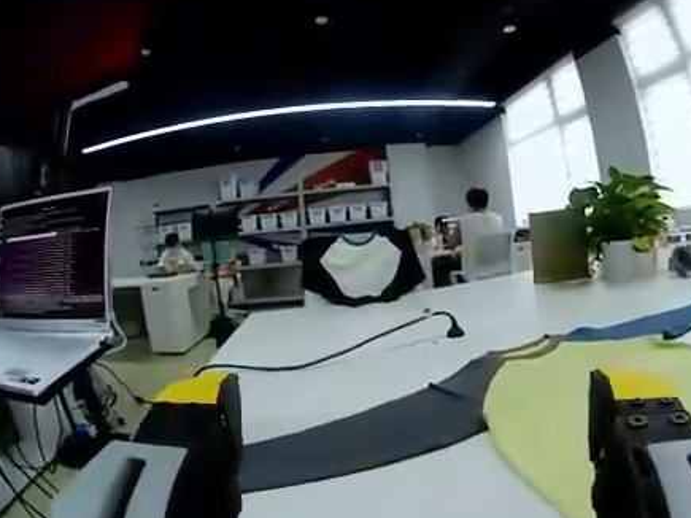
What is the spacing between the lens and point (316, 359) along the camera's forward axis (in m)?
0.654

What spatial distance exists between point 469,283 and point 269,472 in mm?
1106

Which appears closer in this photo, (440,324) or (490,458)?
(490,458)

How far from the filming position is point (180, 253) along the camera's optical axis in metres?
4.133

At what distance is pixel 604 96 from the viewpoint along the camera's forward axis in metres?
2.060

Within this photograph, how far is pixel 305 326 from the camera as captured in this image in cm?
94.5

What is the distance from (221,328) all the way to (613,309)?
3.721 m

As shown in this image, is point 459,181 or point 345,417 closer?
point 345,417

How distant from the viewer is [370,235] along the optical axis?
137.8 cm

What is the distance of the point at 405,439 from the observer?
0.334 metres

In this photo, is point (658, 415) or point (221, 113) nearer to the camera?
point (658, 415)

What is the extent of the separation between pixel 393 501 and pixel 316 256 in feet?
3.634

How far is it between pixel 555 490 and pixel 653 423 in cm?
22.3

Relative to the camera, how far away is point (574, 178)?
2814 mm

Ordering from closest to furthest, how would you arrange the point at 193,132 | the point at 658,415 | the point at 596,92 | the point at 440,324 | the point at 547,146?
the point at 658,415 < the point at 440,324 < the point at 596,92 < the point at 547,146 < the point at 193,132

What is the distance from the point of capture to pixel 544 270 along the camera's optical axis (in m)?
0.998

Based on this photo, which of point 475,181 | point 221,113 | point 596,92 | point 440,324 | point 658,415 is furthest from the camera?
point 475,181

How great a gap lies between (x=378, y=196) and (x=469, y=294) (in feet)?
14.478

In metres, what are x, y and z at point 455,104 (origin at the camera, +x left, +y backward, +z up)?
(-1.317, -3.700, 1.944)

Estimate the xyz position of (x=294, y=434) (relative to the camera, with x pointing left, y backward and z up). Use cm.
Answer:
(7.3, -37.5, -21.8)

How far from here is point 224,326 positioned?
3614mm

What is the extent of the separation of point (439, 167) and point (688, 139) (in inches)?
166.28

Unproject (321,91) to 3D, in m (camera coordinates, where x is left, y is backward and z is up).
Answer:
(0.334, -3.395, 1.835)
